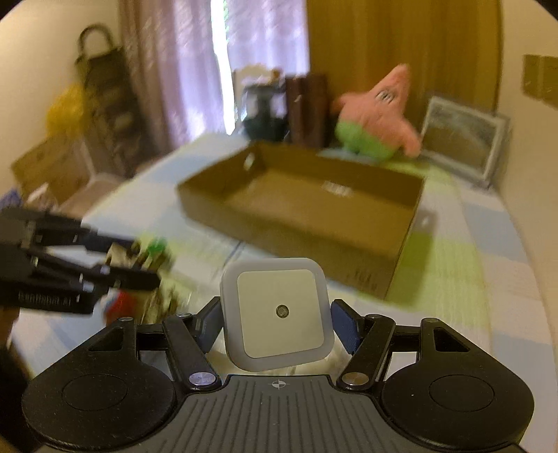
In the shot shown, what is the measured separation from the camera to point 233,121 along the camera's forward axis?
1528mm

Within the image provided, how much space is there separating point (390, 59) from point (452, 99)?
0.573ft

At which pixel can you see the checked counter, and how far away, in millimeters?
[495, 272], 269 millimeters

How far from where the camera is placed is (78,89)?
1280 mm

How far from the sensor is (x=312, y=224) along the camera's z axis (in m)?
0.379

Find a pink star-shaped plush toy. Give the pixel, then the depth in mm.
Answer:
(379,115), 470 mm

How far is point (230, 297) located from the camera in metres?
0.118

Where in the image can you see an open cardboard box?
(396, 250)

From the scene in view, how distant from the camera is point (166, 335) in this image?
0.077 meters

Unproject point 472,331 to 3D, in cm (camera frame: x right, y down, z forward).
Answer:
(21.2, 9.9, 21.4)

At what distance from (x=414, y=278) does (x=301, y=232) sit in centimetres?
15.0

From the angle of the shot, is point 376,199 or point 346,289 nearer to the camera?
point 346,289

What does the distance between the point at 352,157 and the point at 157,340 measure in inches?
22.60

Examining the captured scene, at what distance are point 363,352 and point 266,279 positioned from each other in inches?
2.52

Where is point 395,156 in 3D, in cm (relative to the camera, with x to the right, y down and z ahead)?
(27.5, -19.8, 54.8)

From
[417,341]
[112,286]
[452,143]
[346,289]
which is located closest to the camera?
[417,341]

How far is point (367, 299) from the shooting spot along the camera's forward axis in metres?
0.268

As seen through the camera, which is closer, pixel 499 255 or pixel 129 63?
pixel 499 255

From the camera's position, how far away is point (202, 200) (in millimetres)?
346

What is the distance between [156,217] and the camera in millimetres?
427

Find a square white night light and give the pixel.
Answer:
(279,313)
